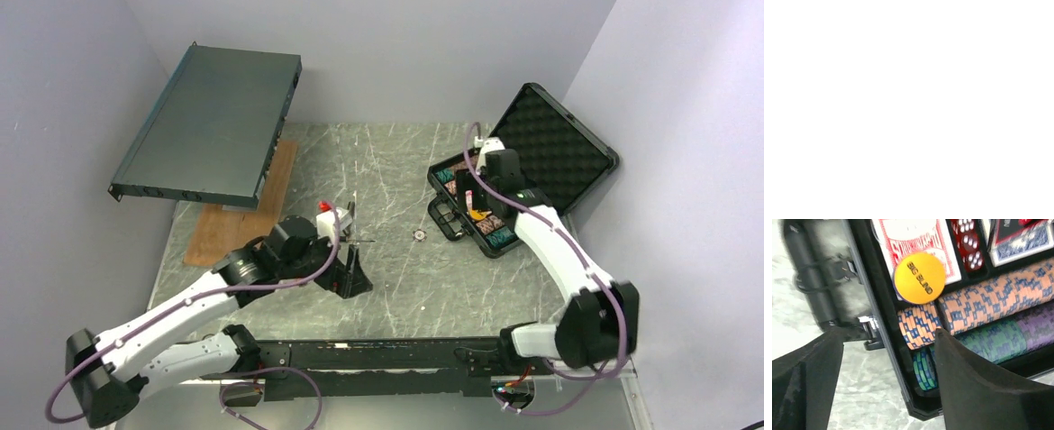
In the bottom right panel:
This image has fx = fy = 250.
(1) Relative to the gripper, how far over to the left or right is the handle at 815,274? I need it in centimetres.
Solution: left 7.1
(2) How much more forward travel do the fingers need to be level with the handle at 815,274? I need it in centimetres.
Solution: 8.8
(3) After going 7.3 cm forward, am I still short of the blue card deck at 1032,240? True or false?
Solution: true
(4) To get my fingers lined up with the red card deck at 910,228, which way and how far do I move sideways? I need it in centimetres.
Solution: right 1.7
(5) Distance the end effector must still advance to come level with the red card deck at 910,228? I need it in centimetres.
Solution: 11.6
